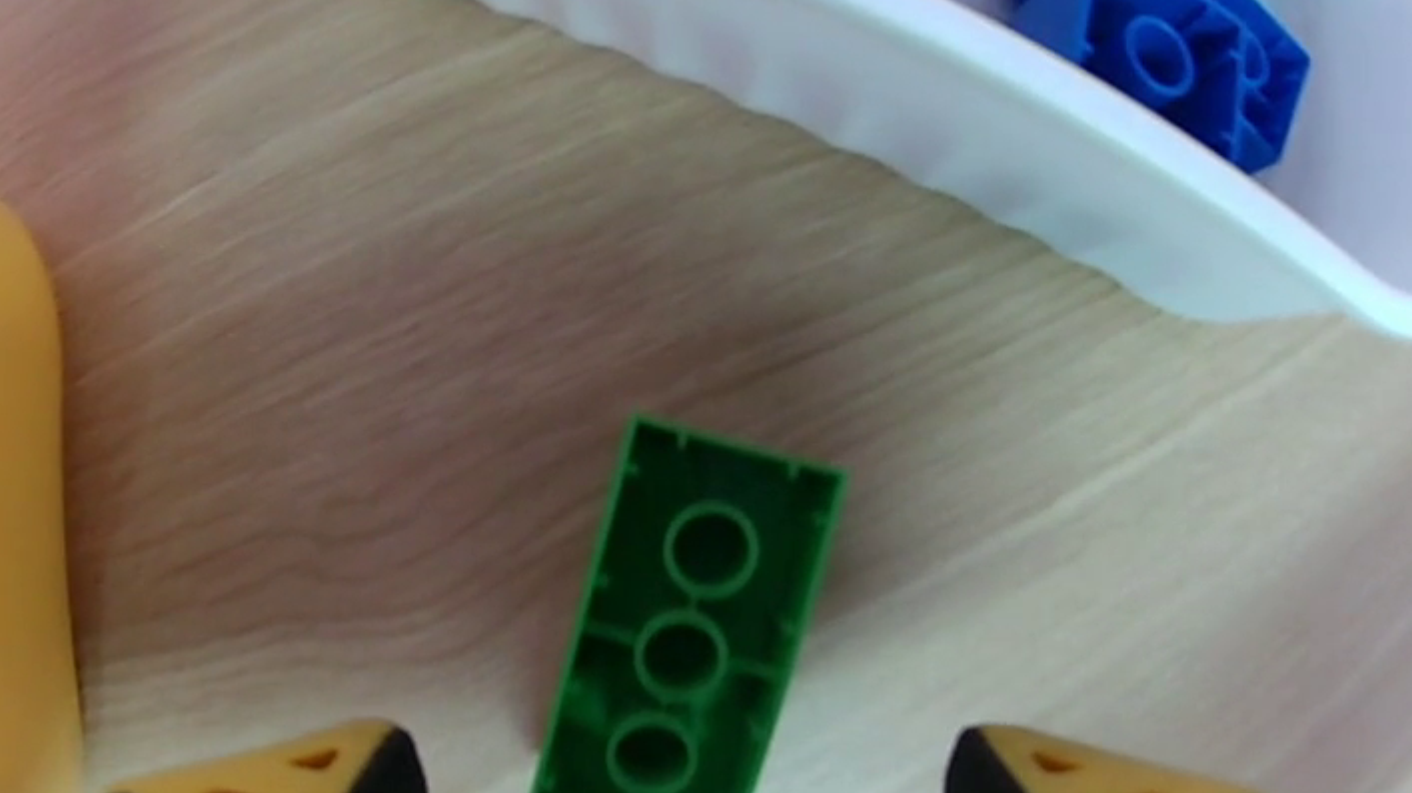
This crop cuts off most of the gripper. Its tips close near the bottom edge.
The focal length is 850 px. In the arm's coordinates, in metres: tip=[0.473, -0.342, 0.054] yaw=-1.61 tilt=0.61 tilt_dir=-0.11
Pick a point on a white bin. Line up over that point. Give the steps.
White bin: at (773, 16)
Spot straight below the gripper: (685, 719)
Offset right in the picture ≈ 0.008 m
Offset up in the picture ≈ 0.088 m
Picture right, in the arm's axes = (cos(yaw), sin(yaw)) = (cos(-1.61), sin(-1.61)) = (-0.039, -0.999)
Picture up, in the arm's axes = (-sin(yaw), cos(yaw)) = (0.999, -0.039)
Move = offset right * picture right + offset up * picture up = 0.008 * (-0.039, -0.999) + 0.088 * (0.999, -0.039) = (0.088, -0.011) m
New position = tip + move = (0.473, -0.342) + (0.088, -0.011) = (0.561, -0.353) m
Distance to move = sqrt(0.088^2 + (-0.011)^2) = 0.089 m
Lined up to begin with (within 0.02 m)? 0.089 >= 0.02, so no
